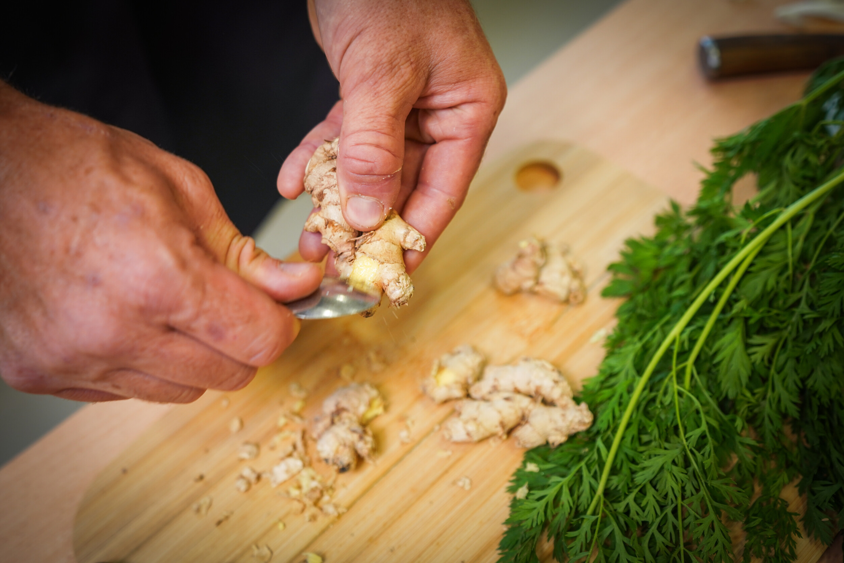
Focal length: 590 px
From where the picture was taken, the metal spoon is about 259 mm away.
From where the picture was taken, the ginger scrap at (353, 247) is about 277 mm away.
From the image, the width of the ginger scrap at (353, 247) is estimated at 34 mm.
